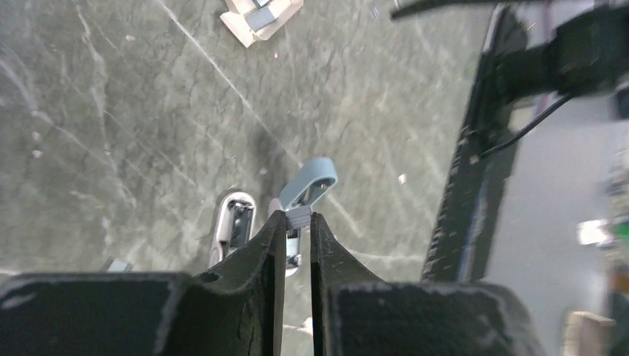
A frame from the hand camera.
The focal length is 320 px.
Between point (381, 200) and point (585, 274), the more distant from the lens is point (585, 274).
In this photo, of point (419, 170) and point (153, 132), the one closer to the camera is point (153, 132).
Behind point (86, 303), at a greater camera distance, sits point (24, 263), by 155 mm.
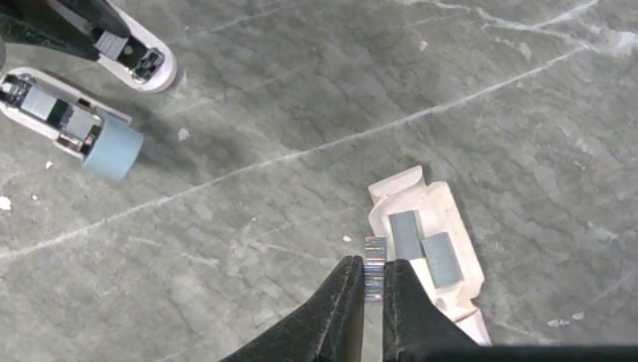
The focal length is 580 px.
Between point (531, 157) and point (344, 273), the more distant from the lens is point (531, 157).
